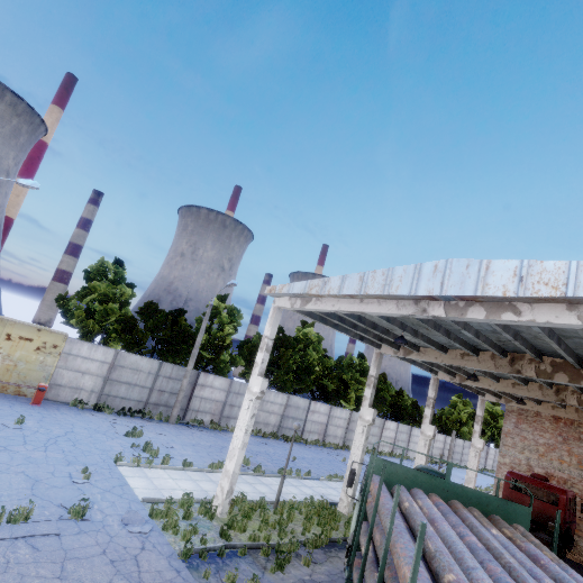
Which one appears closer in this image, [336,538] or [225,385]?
[336,538]

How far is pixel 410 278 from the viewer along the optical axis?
31.4 feet

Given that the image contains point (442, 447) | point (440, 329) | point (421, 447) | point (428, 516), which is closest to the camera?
point (428, 516)

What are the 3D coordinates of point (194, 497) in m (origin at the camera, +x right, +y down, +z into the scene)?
(-3.61, 7.67, 13.04)

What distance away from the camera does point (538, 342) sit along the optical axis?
11998 mm

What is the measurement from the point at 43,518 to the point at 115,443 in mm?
7903

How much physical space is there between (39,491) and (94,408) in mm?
11872

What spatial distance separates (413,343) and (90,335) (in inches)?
983

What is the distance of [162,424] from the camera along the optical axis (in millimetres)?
22838

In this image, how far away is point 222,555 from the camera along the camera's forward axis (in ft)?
31.4

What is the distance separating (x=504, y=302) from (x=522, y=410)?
21.5m

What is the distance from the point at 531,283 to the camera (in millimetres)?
7465

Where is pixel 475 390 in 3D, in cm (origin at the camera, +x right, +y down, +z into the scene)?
(1255, 685, 2518)

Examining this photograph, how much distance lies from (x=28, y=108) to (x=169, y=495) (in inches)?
3670

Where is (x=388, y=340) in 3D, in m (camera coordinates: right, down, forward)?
(4.42, 2.33, 16.81)

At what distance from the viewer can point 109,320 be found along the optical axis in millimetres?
29234

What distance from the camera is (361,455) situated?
16.9 metres

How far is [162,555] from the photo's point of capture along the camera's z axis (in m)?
8.85

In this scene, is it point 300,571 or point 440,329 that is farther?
point 440,329

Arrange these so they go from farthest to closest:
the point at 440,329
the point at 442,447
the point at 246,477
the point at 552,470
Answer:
the point at 442,447 → the point at 552,470 → the point at 246,477 → the point at 440,329

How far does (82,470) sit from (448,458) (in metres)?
48.9

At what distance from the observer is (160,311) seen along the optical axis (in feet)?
91.9

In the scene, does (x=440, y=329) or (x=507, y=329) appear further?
(x=440, y=329)
